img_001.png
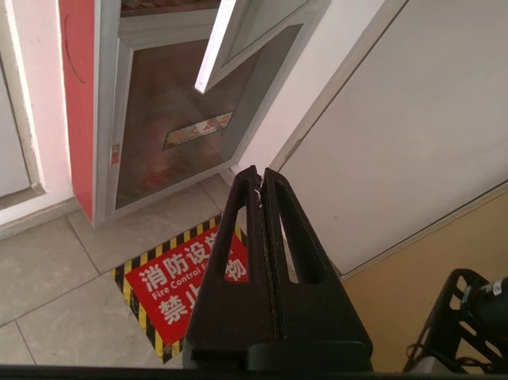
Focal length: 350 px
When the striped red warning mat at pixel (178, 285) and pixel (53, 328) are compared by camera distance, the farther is the striped red warning mat at pixel (178, 285).
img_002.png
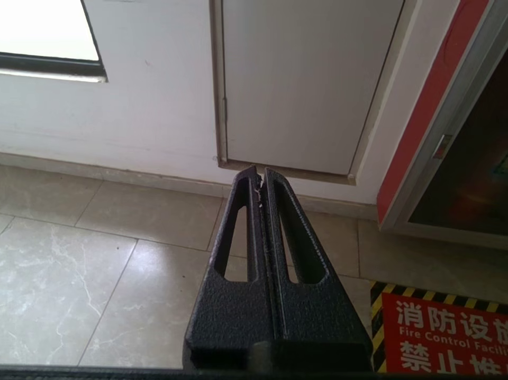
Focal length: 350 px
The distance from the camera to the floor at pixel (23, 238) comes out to 1.34 meters.
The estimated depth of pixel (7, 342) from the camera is 1.07 meters.
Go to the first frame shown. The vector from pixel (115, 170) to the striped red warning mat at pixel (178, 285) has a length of 0.58 meters.
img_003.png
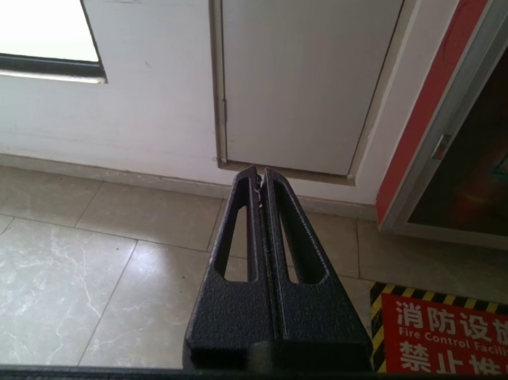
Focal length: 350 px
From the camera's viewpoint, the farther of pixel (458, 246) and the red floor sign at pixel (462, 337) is pixel (458, 246).
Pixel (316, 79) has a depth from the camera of 1.14 meters.
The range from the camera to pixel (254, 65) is 1.14 meters.
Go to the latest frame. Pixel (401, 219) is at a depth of 1.22 meters.
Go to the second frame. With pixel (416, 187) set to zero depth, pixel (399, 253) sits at 0.27 meters.
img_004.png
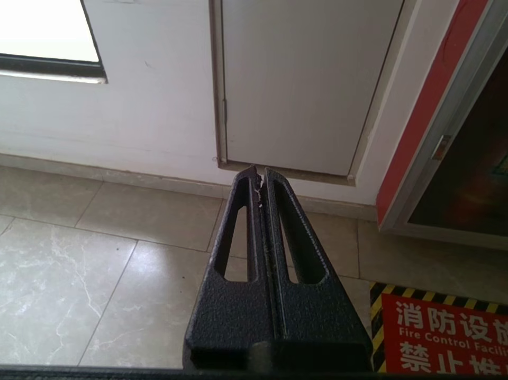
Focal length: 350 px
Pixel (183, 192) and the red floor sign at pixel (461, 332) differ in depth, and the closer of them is the red floor sign at pixel (461, 332).
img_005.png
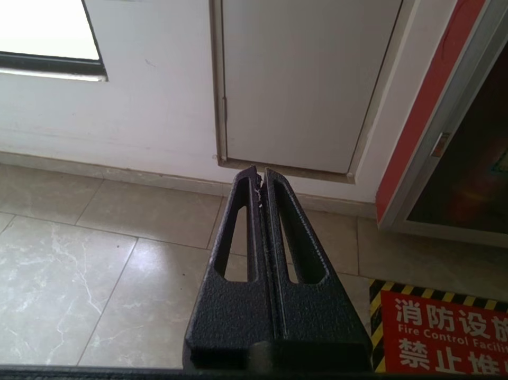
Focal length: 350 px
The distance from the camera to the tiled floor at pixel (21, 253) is 1.30 meters.
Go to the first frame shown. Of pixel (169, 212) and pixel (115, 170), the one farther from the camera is pixel (169, 212).
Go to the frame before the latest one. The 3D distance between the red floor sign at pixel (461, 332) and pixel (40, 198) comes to 1.75 meters.
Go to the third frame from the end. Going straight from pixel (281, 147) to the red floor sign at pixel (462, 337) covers 0.90 meters.
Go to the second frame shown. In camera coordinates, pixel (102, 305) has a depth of 1.18 meters.
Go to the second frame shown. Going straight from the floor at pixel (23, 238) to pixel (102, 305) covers 0.49 meters.
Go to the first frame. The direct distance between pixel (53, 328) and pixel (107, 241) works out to 0.36 meters.
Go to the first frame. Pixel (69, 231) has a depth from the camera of 1.27 meters.
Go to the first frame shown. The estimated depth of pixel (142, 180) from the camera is 1.15 meters.
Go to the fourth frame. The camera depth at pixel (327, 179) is 1.40 meters.
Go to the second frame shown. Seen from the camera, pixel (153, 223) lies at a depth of 1.43 meters.
